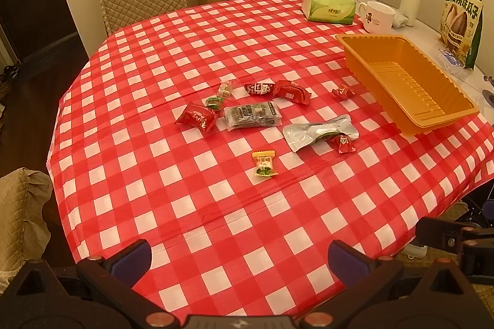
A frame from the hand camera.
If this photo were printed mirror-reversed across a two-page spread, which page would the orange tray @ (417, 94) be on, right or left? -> left
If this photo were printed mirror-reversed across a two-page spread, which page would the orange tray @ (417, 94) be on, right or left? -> left
